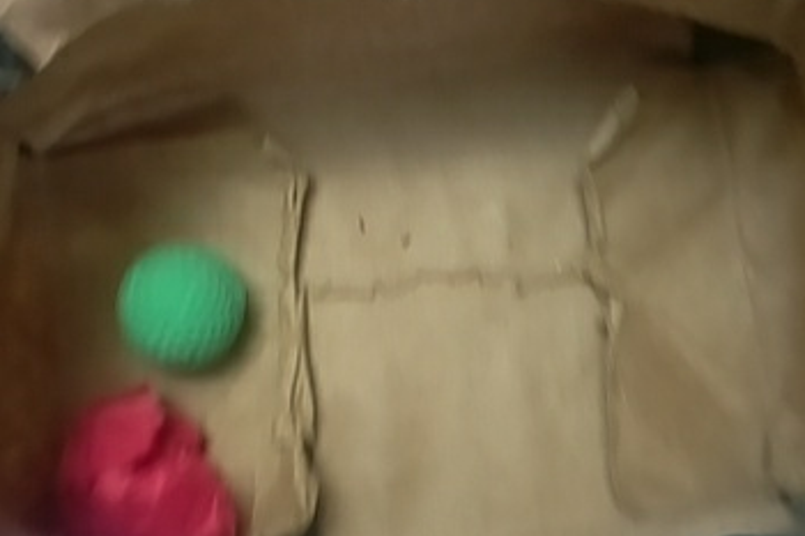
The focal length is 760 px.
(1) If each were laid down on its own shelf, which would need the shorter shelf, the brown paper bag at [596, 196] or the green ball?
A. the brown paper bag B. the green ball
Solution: B
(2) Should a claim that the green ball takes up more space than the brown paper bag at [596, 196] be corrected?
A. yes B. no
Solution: A
